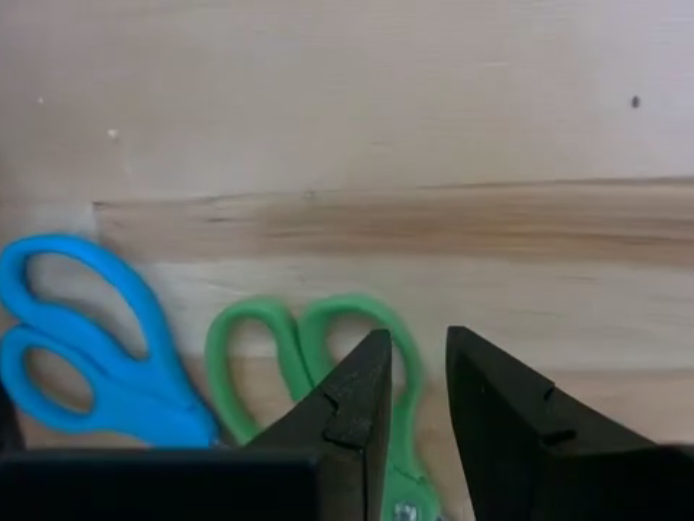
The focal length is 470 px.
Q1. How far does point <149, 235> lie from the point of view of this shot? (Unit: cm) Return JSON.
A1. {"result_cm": 12.3}

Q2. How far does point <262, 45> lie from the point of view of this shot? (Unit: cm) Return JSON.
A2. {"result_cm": 10.2}

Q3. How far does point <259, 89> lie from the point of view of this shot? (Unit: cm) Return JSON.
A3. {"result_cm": 10.5}

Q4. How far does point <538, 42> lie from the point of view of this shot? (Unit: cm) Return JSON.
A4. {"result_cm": 8.8}

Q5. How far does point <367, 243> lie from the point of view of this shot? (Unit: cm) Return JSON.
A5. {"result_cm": 10.9}

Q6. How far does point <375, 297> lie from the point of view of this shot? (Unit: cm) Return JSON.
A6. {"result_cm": 11.2}

